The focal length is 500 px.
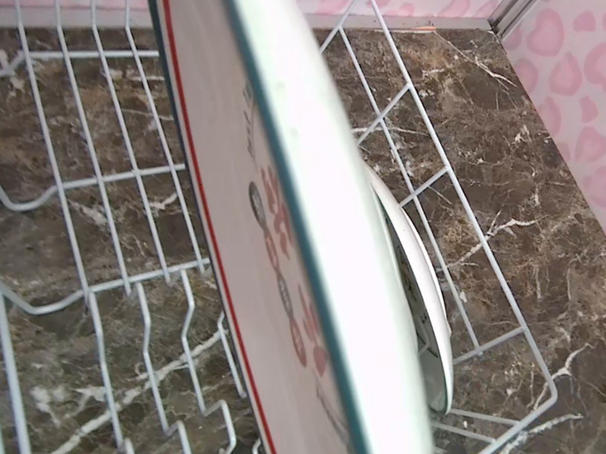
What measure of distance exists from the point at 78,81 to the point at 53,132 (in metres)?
0.053

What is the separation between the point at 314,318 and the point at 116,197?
409 millimetres

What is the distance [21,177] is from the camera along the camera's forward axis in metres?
0.432

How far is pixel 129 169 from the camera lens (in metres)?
0.459

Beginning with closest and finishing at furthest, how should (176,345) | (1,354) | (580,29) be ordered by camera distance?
1. (1,354)
2. (176,345)
3. (580,29)

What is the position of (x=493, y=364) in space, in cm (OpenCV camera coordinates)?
(19.8, 13.5, 49.7)

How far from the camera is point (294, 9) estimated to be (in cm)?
7.1

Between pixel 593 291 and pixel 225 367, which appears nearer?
pixel 225 367

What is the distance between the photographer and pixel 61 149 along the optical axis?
44.9 centimetres

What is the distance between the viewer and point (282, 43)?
6.7 centimetres

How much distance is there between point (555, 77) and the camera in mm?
735

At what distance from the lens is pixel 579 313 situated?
565mm

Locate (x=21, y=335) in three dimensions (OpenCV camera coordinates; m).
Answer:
(-0.177, 0.065, 0.390)

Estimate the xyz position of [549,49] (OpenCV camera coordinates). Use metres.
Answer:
(0.400, -0.273, 0.733)

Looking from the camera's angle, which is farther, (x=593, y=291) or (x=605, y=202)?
(x=605, y=202)

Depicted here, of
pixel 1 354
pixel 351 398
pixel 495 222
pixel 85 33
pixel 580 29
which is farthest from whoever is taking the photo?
pixel 580 29

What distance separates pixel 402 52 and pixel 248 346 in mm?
535

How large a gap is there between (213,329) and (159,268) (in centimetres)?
6.1

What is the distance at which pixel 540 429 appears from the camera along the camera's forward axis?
19.10 inches

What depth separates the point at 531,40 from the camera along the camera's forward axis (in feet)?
2.492

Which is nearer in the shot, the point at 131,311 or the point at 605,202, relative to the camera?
the point at 131,311

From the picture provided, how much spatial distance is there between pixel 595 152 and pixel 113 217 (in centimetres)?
66.4
